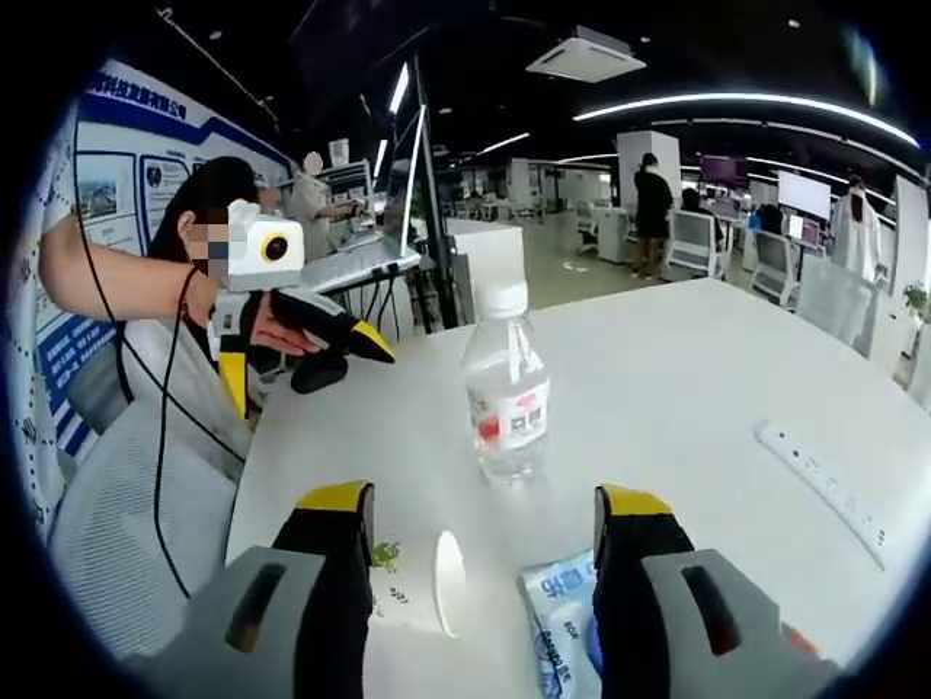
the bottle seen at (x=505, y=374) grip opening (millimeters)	55
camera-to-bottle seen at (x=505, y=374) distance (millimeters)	190
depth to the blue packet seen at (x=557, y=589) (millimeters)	155
